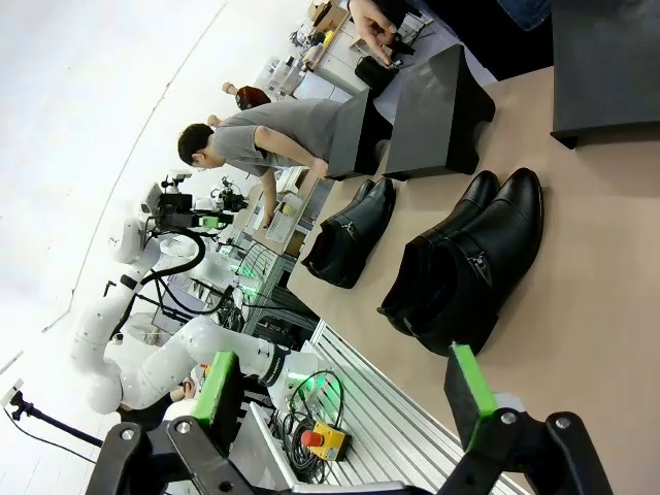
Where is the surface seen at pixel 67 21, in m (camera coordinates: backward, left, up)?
(-2.555, 2.680, 2.380)

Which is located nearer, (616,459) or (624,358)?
(616,459)

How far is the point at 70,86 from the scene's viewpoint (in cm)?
272.9

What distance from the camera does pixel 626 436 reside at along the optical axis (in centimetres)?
22.9

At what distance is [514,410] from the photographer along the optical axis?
0.093 metres

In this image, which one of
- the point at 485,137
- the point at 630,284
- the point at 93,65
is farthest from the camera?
the point at 93,65

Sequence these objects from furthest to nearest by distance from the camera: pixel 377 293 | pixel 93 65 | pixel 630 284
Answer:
pixel 93 65, pixel 377 293, pixel 630 284

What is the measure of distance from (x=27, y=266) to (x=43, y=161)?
1.064m

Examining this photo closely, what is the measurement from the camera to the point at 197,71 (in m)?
3.130

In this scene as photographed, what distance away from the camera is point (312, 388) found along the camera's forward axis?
1.025 meters

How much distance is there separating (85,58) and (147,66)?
705 millimetres

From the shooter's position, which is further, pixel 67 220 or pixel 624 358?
pixel 67 220

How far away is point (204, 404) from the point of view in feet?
0.349

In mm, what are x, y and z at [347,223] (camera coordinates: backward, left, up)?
(-804, -35, 68)

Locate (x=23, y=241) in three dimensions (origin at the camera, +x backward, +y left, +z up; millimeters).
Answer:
(-2826, 3074, 130)

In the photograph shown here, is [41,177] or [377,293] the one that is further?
[41,177]

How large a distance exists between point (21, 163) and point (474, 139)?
3.958m

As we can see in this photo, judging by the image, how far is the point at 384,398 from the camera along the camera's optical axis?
775 mm

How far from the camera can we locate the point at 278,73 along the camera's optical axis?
3272 millimetres

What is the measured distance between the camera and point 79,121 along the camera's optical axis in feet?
9.332

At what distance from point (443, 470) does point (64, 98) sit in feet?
13.141

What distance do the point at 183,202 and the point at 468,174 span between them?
62.9 centimetres

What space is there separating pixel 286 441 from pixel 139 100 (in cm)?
330.8
